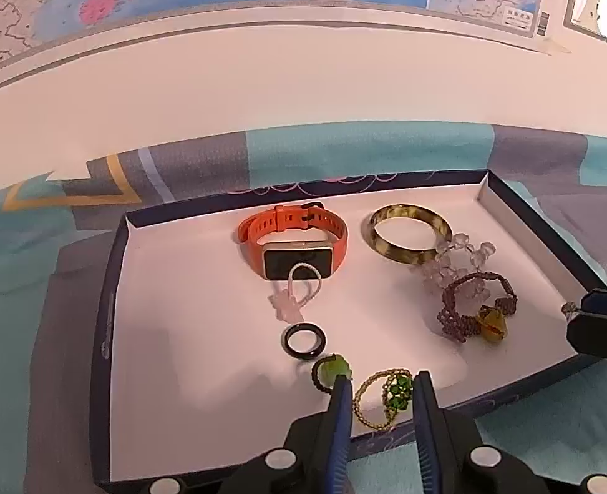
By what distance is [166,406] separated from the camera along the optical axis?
17.0 cm

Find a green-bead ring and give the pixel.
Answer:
(332,370)

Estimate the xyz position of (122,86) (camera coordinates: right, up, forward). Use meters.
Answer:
(-0.156, 0.134, 0.276)

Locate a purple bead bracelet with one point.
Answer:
(471, 303)

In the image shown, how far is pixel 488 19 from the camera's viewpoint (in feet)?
0.982

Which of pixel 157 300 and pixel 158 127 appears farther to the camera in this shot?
pixel 158 127

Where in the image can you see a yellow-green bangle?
(409,234)

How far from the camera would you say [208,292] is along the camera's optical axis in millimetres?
230

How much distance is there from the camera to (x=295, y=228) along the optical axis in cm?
28.1

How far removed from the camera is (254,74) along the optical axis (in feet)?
0.986

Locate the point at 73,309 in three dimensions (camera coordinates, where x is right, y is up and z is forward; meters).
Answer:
(-0.157, -0.036, 0.221)

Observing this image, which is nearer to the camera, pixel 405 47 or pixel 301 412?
pixel 301 412

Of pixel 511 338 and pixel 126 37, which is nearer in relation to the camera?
pixel 511 338

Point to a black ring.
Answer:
(304, 341)

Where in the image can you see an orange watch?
(294, 237)

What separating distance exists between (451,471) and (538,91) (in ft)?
1.443

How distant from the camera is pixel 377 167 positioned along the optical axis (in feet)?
1.153

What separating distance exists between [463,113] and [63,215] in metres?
0.403

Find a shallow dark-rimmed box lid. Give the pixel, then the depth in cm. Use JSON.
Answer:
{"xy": [103, 321], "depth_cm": 18.3}

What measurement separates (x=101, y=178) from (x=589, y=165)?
0.573 metres

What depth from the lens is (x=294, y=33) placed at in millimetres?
286

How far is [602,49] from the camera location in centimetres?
32.6

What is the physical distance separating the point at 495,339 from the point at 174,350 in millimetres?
180
